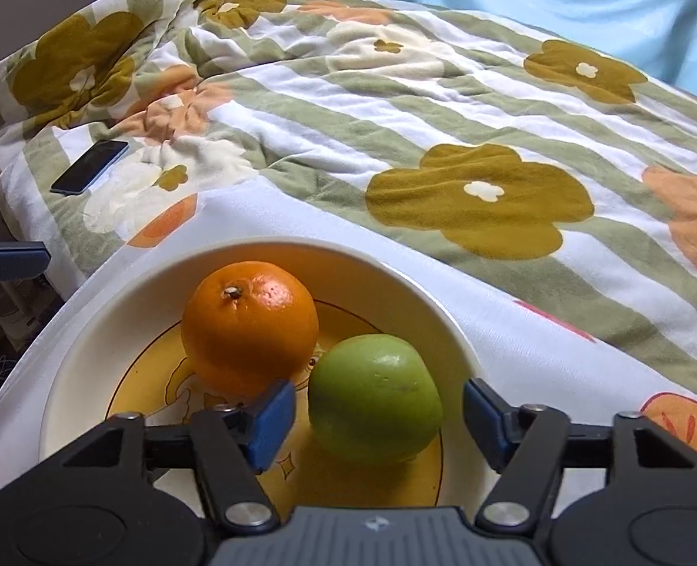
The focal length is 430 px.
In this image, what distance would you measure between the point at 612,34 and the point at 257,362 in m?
1.420

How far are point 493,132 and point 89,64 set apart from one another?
772 mm

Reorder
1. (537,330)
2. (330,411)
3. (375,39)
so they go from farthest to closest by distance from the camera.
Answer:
(375,39) > (537,330) > (330,411)

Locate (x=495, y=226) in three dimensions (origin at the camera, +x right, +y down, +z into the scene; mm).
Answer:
(179, -69, 512)

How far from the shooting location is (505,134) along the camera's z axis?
25.61 inches

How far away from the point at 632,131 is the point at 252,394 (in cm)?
81.3

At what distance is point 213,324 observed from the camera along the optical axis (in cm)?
17.3

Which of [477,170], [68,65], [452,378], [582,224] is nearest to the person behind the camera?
[452,378]

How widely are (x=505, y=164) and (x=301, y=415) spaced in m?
0.520

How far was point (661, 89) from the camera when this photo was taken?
0.738m

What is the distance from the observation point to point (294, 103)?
730 mm

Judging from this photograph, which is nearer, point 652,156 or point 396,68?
point 652,156

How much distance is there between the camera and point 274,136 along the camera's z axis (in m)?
0.672

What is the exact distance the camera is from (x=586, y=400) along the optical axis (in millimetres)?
196

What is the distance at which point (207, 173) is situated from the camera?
611 mm

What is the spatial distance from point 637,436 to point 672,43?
1.448 meters

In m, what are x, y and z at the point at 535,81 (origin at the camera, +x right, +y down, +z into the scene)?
(0.378, -0.416, 0.773)

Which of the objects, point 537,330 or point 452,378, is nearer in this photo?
point 452,378

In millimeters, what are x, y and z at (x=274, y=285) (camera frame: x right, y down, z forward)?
(-31, 1, 182)

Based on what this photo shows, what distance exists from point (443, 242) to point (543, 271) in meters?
0.120

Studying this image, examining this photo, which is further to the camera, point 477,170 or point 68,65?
point 68,65

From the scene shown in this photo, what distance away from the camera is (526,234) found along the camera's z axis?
49.7cm

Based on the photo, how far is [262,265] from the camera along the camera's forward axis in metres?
0.190
